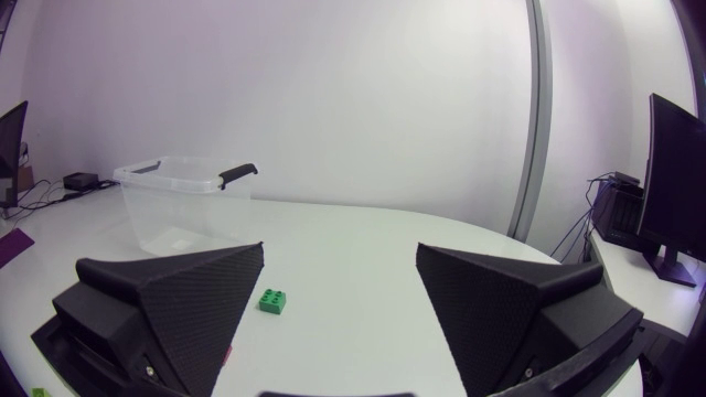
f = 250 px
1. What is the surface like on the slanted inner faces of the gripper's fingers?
They have a fine, grid-like texture.
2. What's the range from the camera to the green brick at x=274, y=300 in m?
0.320 meters
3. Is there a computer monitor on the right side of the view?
Yes, a black monitor stands on a white desk at the right.
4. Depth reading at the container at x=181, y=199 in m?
0.332 meters
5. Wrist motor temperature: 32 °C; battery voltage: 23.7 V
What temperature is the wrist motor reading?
32 °C
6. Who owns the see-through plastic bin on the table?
I can't tell from the photo who owns it.
